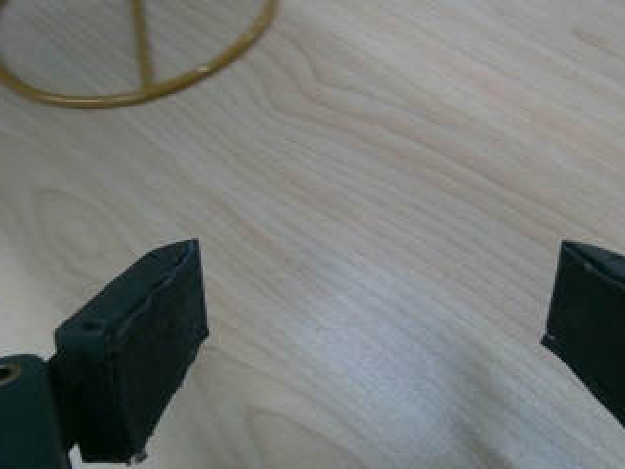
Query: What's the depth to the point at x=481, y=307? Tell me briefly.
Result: The camera is 13.9 centimeters from the point at x=481, y=307.
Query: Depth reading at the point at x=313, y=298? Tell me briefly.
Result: Maybe 14.6 centimeters.
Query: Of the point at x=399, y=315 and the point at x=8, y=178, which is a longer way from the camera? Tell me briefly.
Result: It's the point at x=8, y=178.
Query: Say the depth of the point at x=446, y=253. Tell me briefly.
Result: The depth is 14.9 centimeters.
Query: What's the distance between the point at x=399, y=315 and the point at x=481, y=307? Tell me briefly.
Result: Around 2.8 centimeters, point to point.
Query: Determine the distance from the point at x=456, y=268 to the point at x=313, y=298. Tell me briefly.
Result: They're about 5.1 centimeters apart.
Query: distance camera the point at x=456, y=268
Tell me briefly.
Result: It's about 14.6 centimeters away.
